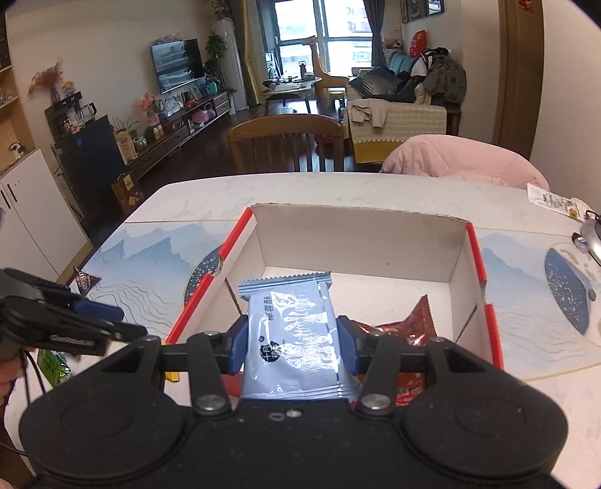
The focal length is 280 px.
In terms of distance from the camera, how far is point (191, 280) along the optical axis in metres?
0.422

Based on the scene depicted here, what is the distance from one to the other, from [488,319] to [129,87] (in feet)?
11.498

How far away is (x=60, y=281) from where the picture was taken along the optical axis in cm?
156.0

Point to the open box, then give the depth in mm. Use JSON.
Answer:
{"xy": [357, 241], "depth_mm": 347}

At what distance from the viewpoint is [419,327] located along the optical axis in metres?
0.225

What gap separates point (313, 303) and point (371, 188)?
18.24 inches

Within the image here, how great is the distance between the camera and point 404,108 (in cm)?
156.7

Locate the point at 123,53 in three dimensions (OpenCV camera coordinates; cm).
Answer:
(-189.3, -223.3, 203.0)

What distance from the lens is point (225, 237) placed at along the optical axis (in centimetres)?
49.2

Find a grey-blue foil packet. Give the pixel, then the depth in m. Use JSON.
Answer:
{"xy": [293, 339], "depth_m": 0.124}

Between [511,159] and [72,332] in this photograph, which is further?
[511,159]

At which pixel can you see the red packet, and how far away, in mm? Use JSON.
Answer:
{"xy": [409, 331], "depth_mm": 229}

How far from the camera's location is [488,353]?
17.7 cm

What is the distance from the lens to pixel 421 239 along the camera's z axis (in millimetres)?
318

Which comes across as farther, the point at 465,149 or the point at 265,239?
the point at 465,149

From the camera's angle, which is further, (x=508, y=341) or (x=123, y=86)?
(x=123, y=86)

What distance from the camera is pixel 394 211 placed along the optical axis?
0.307 m

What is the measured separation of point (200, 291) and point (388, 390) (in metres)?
0.229

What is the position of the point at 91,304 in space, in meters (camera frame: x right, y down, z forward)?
(-0.198, 0.047, 0.217)

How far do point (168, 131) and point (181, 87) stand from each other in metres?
0.996
